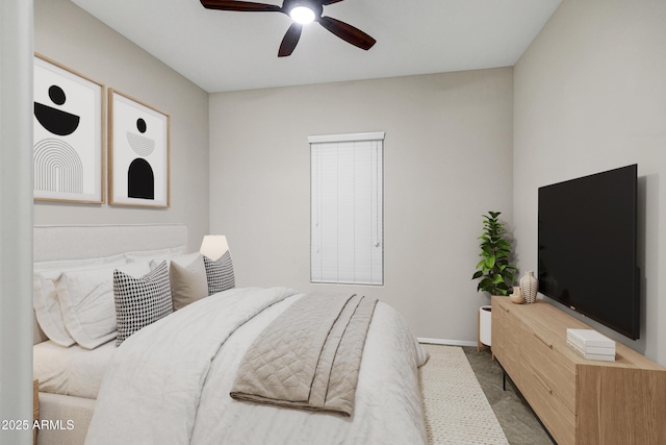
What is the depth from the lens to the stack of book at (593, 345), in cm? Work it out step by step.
Edge pixels: (566, 342), (615, 346)
Physical size parallel to the image plane ≈ 23.4 cm
Size in pixels = √((615 − 566)² + (346 − 342)²) = 49 px
Focal length ≈ 360 px
Depth = focal length × physical size ÷ size in pixels = 360 × 23.4 ÷ 49 = 171.9 cm
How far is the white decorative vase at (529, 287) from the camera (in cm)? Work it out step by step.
Edge pixels: (528, 270), (528, 303)
Physical size parallel to the image plane ≈ 25.1 cm
Size in pixels = 303 − 270 = 33 px
Depth = focal length × physical size ÷ size in pixels = 360 × 25.1 ÷ 33 = 273.8 cm
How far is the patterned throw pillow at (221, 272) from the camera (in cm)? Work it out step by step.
Edge pixels: (226, 250), (232, 288)
Physical size parallel to the image plane ≈ 31.9 cm
Size in pixels = √((232 − 226)² + (288 − 250)²) = 38 px
Depth = focal length × physical size ÷ size in pixels = 360 × 31.9 ÷ 38 = 302.2 cm
